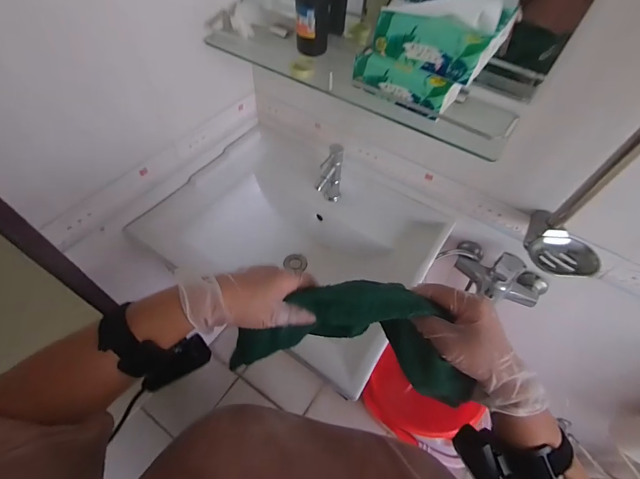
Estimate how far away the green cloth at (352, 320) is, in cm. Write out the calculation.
Edge pixels: (235, 345), (476, 384)
Actual span ≈ 27.8 cm
Span in pixels = sqrt((476 - 235)^2 + (384 - 345)^2) = 244 px
Focal length ≈ 330 px
Distance from the camera = focal length * actual span / span in pixels = 330 * 27.8 / 244 = 37.6 cm
